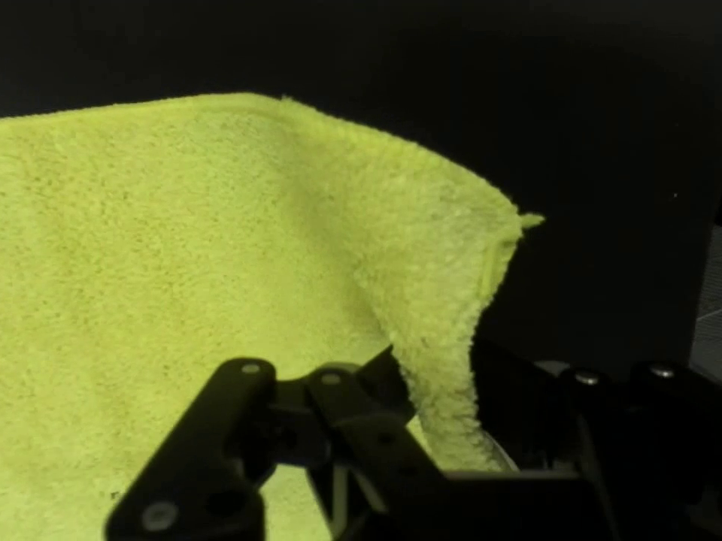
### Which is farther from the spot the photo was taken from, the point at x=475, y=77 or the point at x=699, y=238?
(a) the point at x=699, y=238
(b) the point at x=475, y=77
a

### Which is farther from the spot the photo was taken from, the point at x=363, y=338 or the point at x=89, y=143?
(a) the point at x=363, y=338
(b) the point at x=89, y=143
a

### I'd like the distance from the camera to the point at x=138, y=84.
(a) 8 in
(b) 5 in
a

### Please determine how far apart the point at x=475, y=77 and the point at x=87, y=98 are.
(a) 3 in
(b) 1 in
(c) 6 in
c

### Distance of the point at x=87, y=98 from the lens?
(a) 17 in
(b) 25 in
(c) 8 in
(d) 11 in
c

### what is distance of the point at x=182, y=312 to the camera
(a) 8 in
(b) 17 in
a

